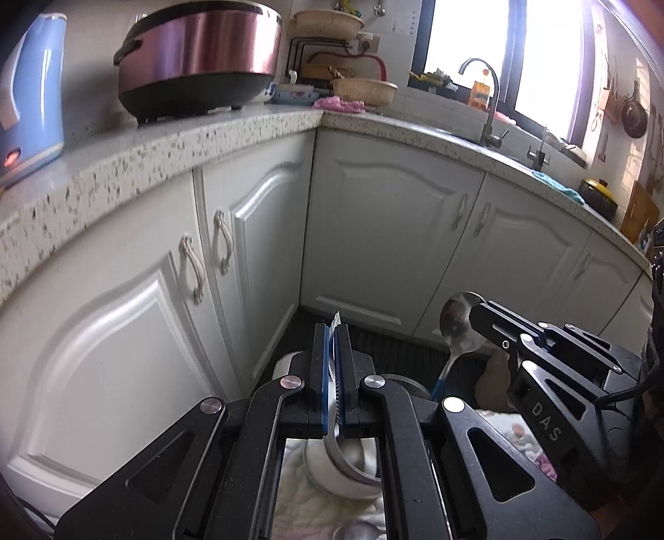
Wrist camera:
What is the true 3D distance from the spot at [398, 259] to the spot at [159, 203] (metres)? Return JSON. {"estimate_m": 0.674}
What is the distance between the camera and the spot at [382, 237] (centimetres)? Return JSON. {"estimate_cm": 73.5}
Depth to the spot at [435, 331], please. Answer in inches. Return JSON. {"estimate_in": 35.2}
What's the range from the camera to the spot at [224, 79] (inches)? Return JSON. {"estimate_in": 11.4}
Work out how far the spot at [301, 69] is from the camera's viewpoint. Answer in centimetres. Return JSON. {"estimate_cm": 79.7}
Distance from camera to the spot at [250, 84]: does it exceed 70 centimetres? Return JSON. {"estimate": false}
